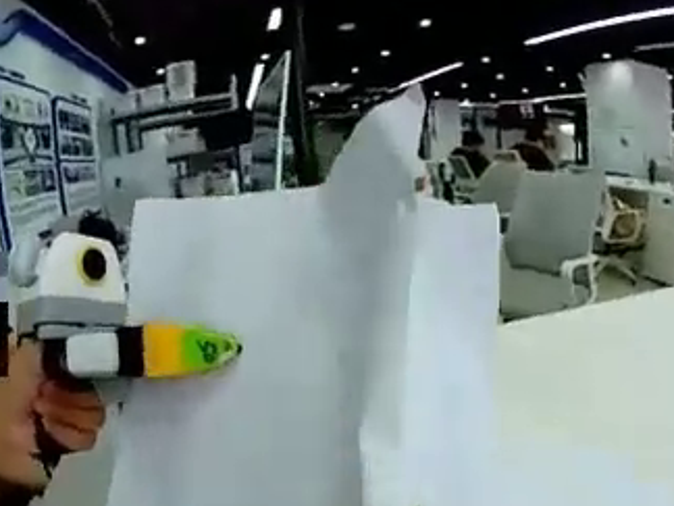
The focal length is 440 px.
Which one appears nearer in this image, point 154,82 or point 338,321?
point 338,321

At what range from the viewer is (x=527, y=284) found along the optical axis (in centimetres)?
180.1

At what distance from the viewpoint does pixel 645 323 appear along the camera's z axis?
0.53m

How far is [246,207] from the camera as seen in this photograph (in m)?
0.23

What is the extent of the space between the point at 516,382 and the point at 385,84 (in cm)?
567.4

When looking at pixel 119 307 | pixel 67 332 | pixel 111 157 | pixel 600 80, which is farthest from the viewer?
pixel 600 80

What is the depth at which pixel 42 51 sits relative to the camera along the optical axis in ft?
8.40

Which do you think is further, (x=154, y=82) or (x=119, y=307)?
(x=154, y=82)

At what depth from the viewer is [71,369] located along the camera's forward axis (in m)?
0.20

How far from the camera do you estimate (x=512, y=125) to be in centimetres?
464.7

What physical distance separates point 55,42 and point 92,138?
1158 mm

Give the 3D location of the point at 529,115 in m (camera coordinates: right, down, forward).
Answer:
(2.117, -1.626, 4.463)

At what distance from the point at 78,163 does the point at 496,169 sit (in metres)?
3.38

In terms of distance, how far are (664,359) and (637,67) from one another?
6559mm

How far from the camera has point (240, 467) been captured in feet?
0.64

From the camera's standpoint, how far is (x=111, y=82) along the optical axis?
172.78 inches

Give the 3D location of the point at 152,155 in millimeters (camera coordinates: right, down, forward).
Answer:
(-1921, -1073, 4248)

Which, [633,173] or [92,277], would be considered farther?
[633,173]

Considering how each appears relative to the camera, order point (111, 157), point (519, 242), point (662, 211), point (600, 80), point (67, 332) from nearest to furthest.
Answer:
1. point (67, 332)
2. point (519, 242)
3. point (662, 211)
4. point (111, 157)
5. point (600, 80)

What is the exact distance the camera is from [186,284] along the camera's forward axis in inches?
9.03

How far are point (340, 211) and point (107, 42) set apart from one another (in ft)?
17.34

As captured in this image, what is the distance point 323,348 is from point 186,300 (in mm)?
86

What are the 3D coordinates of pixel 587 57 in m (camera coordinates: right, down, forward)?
(3.505, -3.012, 5.172)
